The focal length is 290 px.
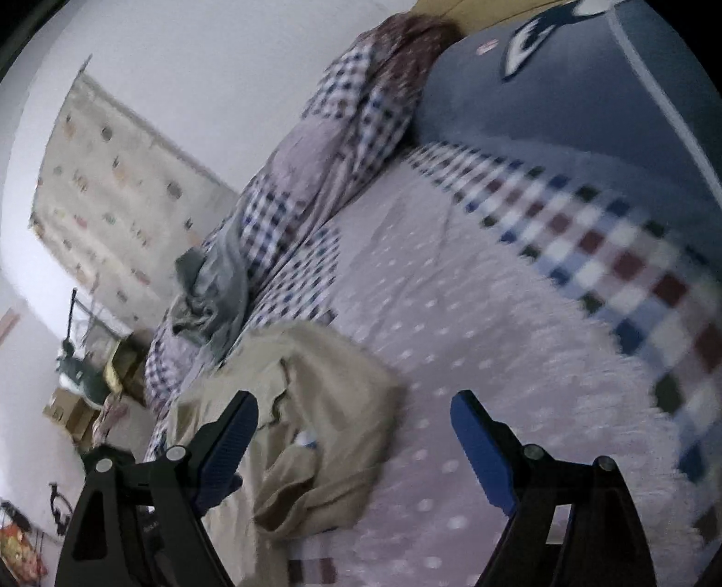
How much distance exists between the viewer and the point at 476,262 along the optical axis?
283 millimetres

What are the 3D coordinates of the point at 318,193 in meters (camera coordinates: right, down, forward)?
(-0.110, -0.266, 0.716)

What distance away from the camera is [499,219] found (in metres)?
0.299

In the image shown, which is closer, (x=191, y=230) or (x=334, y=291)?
(x=334, y=291)

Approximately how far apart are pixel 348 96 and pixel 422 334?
2.114 feet

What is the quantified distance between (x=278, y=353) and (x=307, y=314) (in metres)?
0.089

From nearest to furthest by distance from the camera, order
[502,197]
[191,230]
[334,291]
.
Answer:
[502,197] → [334,291] → [191,230]

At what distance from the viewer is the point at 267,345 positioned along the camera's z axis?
0.489m

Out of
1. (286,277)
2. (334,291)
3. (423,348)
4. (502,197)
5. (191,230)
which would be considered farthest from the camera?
(191,230)

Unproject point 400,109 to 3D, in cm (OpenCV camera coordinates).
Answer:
(10.5, -48.8, 63.6)

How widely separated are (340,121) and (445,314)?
1.959 feet

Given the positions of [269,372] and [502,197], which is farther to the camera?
[269,372]

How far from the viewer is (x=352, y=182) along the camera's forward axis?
2.348ft

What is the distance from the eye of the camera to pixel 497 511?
0.384 feet

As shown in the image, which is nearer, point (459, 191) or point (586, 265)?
point (586, 265)

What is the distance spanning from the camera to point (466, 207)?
362mm

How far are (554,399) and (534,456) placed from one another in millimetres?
105

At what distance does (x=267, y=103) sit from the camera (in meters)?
0.951

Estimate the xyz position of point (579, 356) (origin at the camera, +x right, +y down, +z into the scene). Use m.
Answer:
(0.143, 0.038, 0.142)

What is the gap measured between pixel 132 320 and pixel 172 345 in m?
0.873

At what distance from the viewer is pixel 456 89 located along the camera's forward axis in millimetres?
442

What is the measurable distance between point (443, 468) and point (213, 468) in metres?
0.160

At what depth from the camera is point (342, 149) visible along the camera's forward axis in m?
0.668
